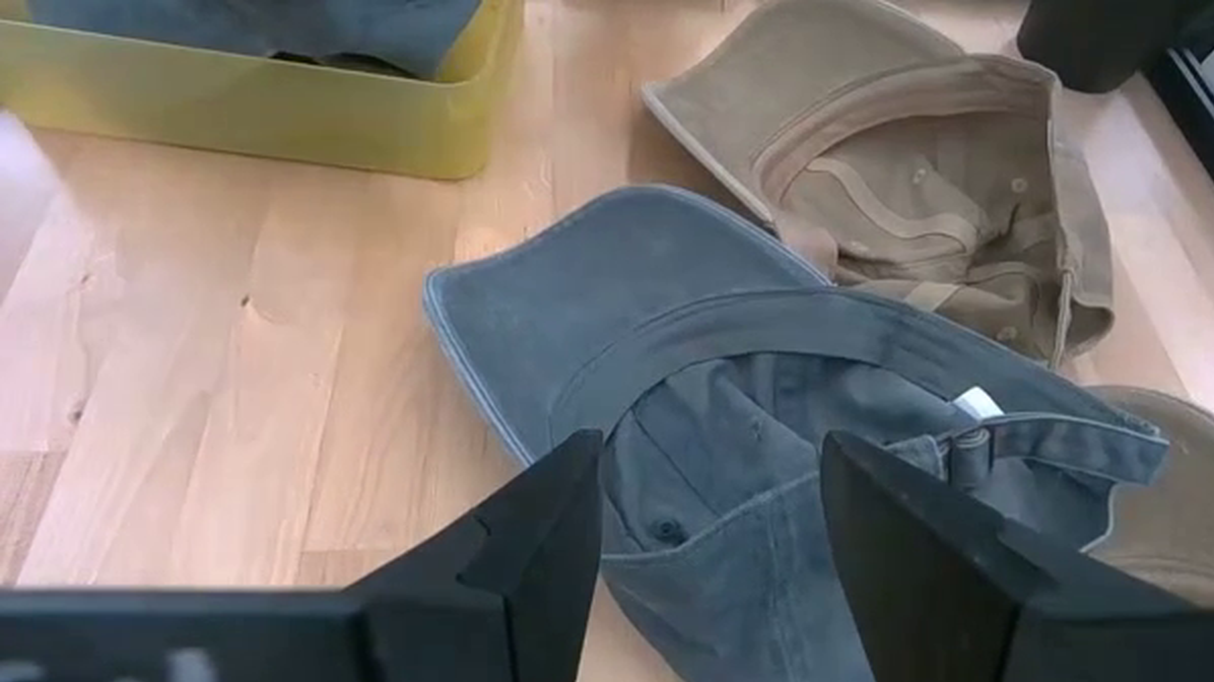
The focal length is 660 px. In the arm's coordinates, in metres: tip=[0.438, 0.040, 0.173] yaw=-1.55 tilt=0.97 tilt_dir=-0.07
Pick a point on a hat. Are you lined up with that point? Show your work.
Hat: at (878, 134)
Spot straight below the gripper: (615, 667)
Offset right in the image ~ 0.141 m
Offset up in the image ~ 0.281 m
Image right, in the arm's axes = (cos(yaw), sin(yaw)) = (cos(-1.55), sin(-1.55)) = (0.021, -1.000)
Image up, in the arm's axes = (-sin(yaw), cos(yaw)) = (1.000, 0.021)
Move = offset right * image right + offset up * image up = 0.141 * (0.021, -1.000) + 0.281 * (1.000, 0.021) = (0.284, -0.135) m
New position = tip + move = (0.438, 0.040) + (0.284, -0.135) = (0.722, -0.095) m
Distance to move = sqrt(0.284**2 + (-0.135)**2) = 0.314 m
Lined up (within 0.02 m)? 0.314 >= 0.02, so no
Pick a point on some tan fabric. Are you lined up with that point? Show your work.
Tan fabric: at (1206, 526)
Spot straight below the gripper: (615, 667)
Offset right in the image ~ 0.237 m
Offset up in the image ~ 0.050 m
Image right, in the arm's axes = (cos(yaw), sin(yaw)) = (cos(-1.55), sin(-1.55)) = (0.021, -1.000)
Image up, in the arm's axes = (-sin(yaw), cos(yaw)) = (1.000, 0.021)
Move = offset right * image right + offset up * image up = 0.237 * (0.021, -1.000) + 0.050 * (1.000, 0.021) = (0.055, -0.236) m
New position = tip + move = (0.438, 0.040) + (0.055, -0.236) = (0.493, -0.196) m
Distance to move = sqrt(0.055**2 + (-0.236)**2) = 0.242 m
Lined up (within 0.02 m)? 0.242 >= 0.02, so no
